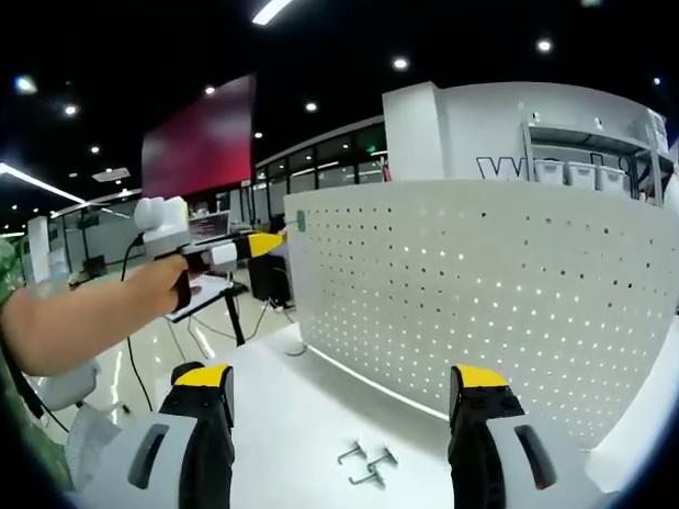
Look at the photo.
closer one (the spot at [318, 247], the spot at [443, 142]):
The spot at [318, 247].
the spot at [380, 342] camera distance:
0.37 metres.
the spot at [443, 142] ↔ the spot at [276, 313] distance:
2.68 metres.
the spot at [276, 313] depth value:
2.43 metres.
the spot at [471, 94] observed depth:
1.92 metres.
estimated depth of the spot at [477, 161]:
2.12 metres.
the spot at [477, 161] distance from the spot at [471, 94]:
0.87 metres.
